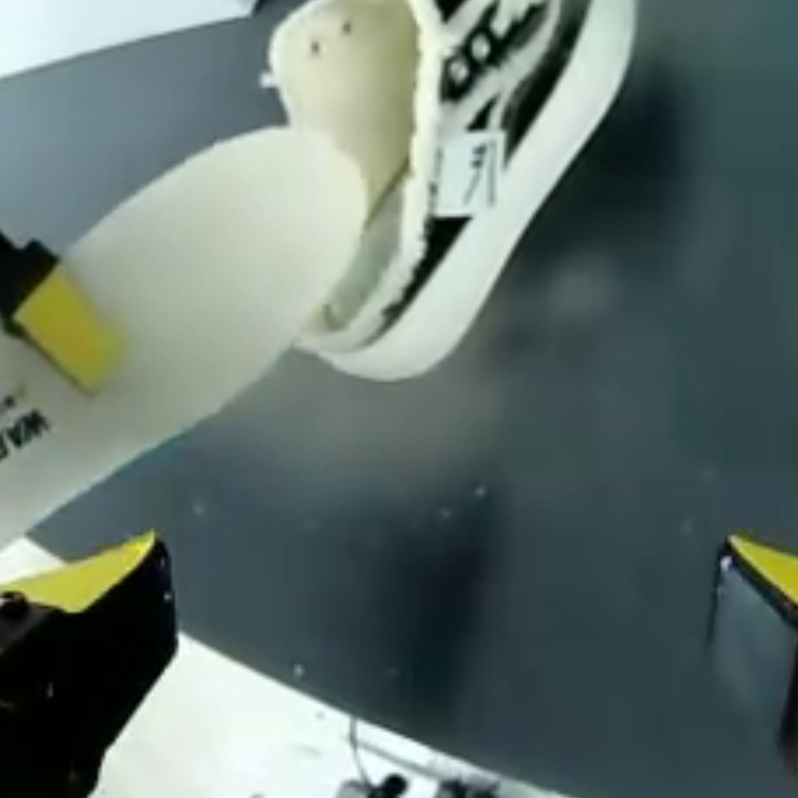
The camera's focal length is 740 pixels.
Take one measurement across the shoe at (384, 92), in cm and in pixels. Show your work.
True size ≈ 13.9 cm
Opposite edges: (280, 26), (546, 195)
Size in pixels = √((546 - 280)² + (195 - 26)²) = 315 px
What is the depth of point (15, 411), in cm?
21.0
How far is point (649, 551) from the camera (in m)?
0.26
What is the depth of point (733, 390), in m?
0.27
